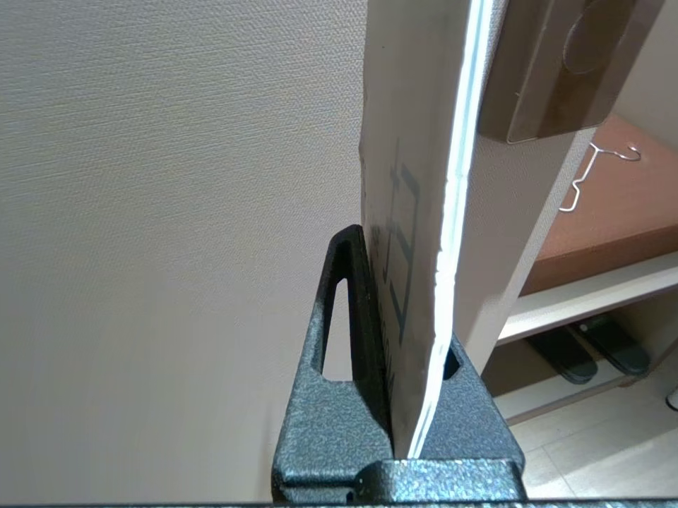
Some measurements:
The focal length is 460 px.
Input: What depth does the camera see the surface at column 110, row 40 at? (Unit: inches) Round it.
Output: 6 in
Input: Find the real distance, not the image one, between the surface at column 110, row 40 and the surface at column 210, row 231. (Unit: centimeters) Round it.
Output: 10 cm
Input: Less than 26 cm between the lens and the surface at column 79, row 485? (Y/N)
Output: N
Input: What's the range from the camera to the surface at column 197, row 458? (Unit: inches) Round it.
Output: 15 in
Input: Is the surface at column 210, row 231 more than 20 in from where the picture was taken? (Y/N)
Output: N
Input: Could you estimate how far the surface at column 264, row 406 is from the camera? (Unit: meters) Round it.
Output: 0.36 m
